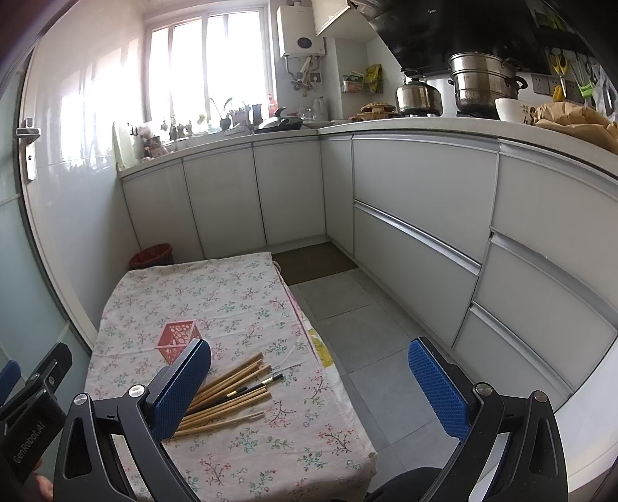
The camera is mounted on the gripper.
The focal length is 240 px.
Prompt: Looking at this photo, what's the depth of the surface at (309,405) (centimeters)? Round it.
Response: 35 centimeters.

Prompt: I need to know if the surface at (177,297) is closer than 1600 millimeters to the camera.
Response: Yes.

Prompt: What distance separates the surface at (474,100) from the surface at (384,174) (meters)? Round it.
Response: 0.45 meters.

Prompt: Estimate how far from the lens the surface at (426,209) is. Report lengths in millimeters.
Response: 653 millimeters.

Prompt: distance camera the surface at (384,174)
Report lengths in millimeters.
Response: 796 millimeters.

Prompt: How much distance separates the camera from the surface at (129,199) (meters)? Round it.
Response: 1.00 meters.

